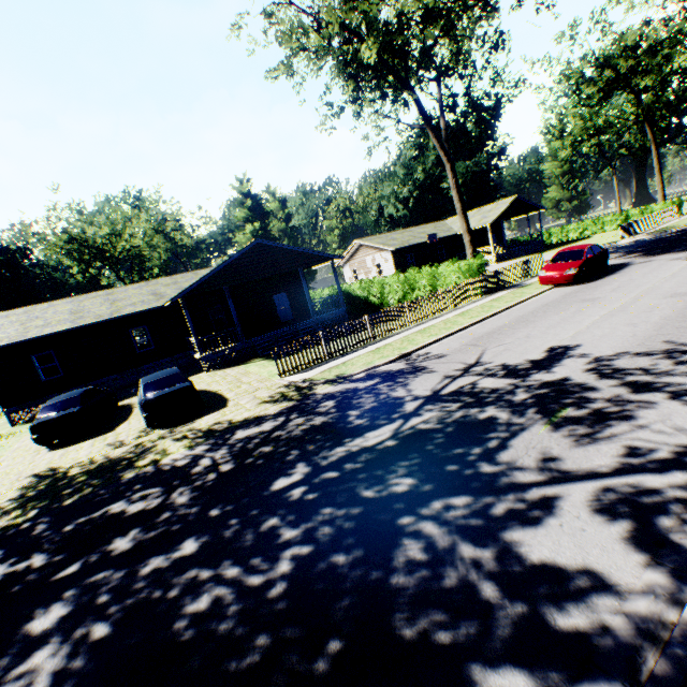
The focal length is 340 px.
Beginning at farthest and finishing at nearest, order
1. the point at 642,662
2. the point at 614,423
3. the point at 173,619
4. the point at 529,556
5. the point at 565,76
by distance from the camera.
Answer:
the point at 565,76 > the point at 614,423 > the point at 173,619 > the point at 529,556 > the point at 642,662

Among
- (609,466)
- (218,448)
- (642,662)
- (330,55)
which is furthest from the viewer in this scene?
(330,55)

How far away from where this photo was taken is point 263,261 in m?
21.3

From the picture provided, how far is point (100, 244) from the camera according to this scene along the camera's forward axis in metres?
55.2

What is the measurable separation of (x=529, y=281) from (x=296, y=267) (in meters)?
14.5

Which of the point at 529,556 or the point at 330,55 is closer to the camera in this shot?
the point at 529,556

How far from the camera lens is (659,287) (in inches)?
503

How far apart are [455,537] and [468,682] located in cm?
154

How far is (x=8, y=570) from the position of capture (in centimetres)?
611

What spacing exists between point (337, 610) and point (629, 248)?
29.5 metres

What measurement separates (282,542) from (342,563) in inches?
42.8

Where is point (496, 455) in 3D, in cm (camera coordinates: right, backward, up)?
(254, -570, -186)

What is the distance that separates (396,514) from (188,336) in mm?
22296

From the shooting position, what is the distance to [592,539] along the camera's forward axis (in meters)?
3.84

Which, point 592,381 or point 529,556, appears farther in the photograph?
point 592,381

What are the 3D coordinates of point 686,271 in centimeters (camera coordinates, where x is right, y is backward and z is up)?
(1398, -1400, 295)

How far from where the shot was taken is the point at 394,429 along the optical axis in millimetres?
7434

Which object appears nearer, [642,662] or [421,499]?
[642,662]

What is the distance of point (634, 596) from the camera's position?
10.5 ft

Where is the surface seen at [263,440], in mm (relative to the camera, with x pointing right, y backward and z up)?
(-2010, -8633, -2441)

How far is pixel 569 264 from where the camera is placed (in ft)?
56.0

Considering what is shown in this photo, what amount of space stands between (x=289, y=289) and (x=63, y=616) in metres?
24.2

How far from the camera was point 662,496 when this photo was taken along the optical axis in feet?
13.6
